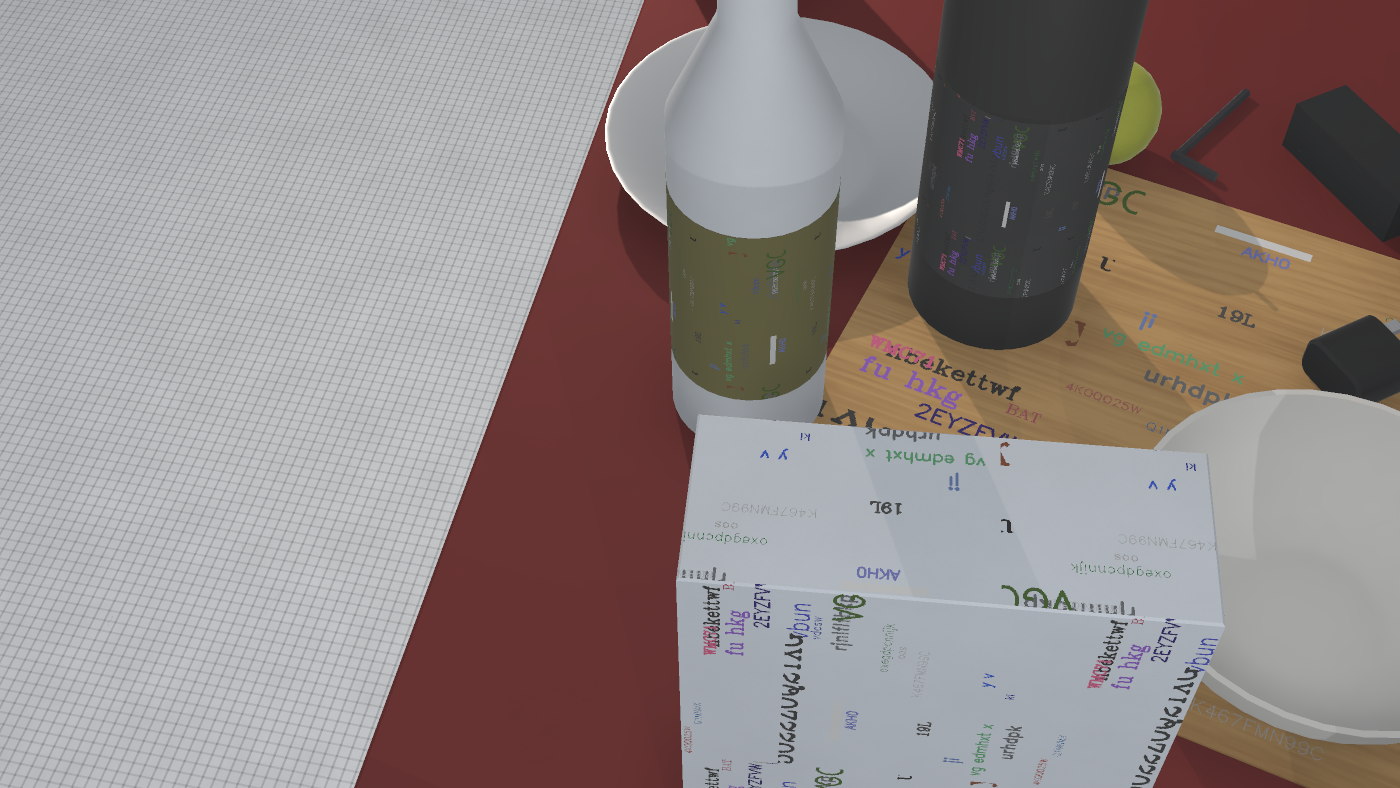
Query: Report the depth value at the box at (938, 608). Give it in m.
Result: 0.522m
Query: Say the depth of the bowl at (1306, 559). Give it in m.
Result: 0.789m
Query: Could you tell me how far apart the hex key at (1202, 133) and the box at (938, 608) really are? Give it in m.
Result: 0.538m
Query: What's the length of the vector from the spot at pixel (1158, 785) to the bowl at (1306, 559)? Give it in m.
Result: 0.140m
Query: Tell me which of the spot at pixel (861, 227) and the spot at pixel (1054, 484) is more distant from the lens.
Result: the spot at pixel (861, 227)
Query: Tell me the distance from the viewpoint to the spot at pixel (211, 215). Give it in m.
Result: 2.149m
